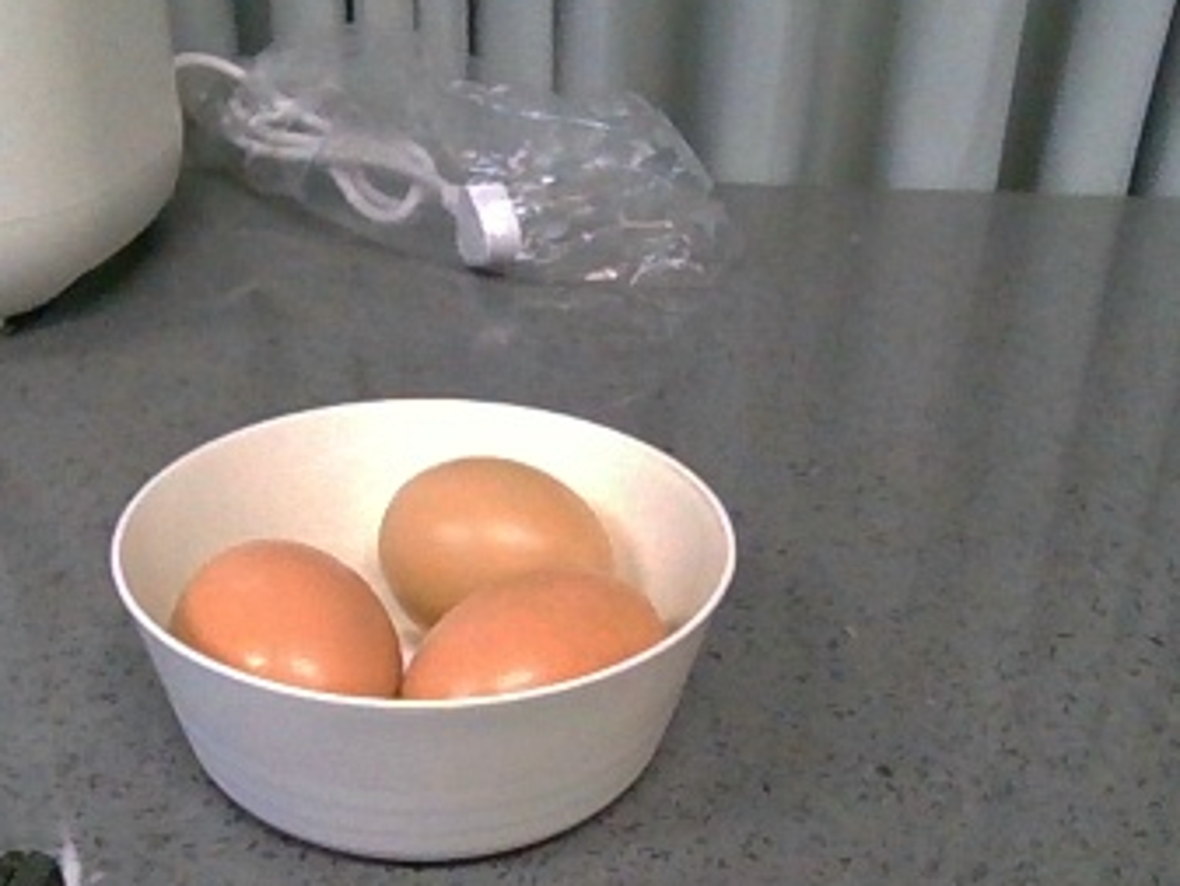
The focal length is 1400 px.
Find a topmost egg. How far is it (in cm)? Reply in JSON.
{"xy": [470, 523], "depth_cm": 28.9}
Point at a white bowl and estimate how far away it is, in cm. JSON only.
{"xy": [383, 779], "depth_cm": 23.3}
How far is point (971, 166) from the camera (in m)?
0.68
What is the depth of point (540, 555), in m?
0.28
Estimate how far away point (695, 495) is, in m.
0.28
